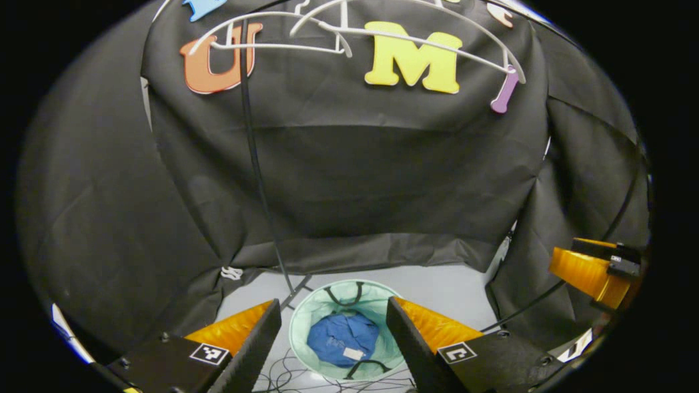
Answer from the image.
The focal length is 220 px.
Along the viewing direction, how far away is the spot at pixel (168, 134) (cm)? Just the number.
56
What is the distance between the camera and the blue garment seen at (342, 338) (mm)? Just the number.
626
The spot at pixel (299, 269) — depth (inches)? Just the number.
43
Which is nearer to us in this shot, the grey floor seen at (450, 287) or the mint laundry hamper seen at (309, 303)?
mint laundry hamper
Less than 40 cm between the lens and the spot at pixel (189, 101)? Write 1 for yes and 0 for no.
0
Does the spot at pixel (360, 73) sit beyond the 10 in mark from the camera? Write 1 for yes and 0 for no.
1
